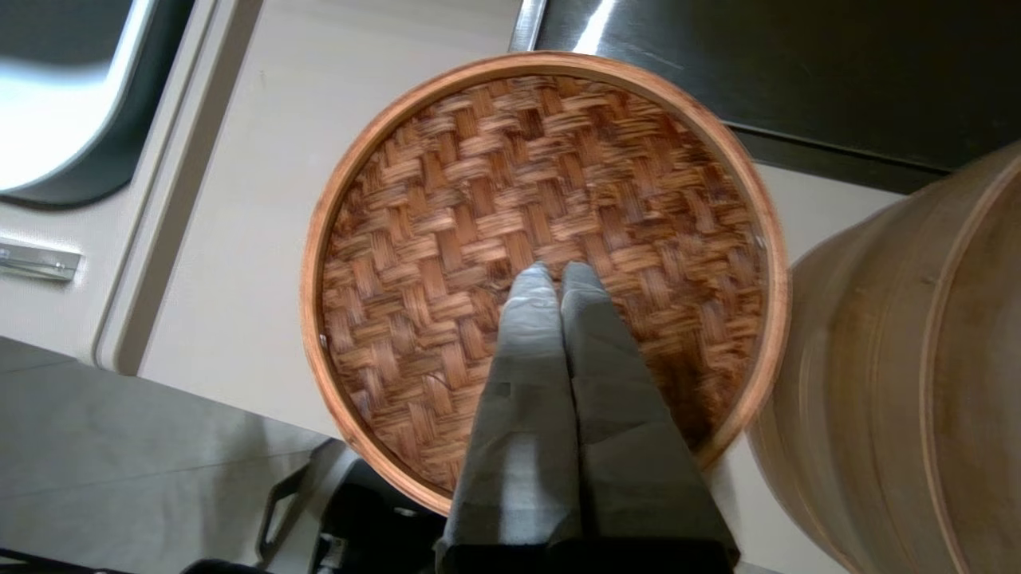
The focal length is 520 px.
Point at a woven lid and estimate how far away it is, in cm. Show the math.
Position in the image: (547, 158)
Opposite edges: (303, 315), (778, 228)
Size in pixels = sqrt((778 - 303)^2 + (315 - 228)^2) = 483 px
Physical size: about 27.1 cm
Distance = focal length * physical size / size in pixels = 520 * 27.1 / 483 = 29.2 cm
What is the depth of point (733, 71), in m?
0.37
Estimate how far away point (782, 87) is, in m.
0.36
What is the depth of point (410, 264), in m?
0.30
